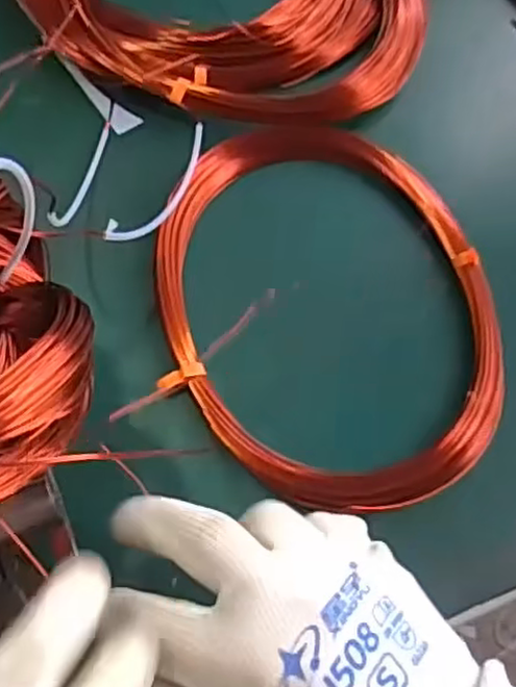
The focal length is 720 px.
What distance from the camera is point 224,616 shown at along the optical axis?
0.218m

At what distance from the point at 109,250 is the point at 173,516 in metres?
0.185

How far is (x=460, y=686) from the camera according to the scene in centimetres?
21.4

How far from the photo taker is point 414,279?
38.3 cm

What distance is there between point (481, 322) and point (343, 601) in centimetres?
19.2

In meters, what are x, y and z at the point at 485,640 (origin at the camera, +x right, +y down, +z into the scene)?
(0.330, 0.433, 1.031)

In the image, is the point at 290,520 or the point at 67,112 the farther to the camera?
the point at 67,112

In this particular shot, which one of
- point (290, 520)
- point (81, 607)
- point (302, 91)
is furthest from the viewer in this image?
point (302, 91)

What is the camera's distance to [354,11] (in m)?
0.441

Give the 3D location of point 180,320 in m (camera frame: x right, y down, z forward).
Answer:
(-0.038, -0.011, 0.354)

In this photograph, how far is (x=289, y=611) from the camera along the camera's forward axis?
215 mm

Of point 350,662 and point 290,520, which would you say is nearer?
point 350,662

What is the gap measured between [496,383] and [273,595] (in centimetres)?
18.6

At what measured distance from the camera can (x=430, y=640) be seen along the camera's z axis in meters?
0.224

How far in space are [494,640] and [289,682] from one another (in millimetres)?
958

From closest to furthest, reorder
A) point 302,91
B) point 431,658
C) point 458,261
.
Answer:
point 431,658 → point 458,261 → point 302,91

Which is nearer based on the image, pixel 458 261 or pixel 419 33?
pixel 458 261

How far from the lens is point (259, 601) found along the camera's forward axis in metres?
0.215

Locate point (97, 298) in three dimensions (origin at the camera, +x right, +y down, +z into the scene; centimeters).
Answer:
(-8.1, -2.2, 36.4)

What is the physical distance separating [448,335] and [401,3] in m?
0.192

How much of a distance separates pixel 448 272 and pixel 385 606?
7.99 inches

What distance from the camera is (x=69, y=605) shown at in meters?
0.193

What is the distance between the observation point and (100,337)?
0.354 m
